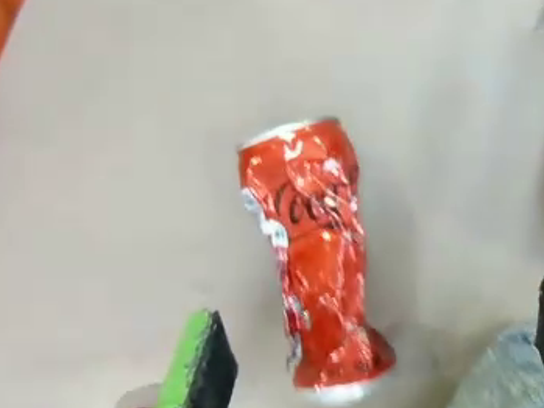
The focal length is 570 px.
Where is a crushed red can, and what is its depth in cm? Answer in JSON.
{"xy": [300, 170], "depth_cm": 24.4}
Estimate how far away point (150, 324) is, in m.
0.294
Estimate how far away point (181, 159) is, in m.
0.297
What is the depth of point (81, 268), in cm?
30.0
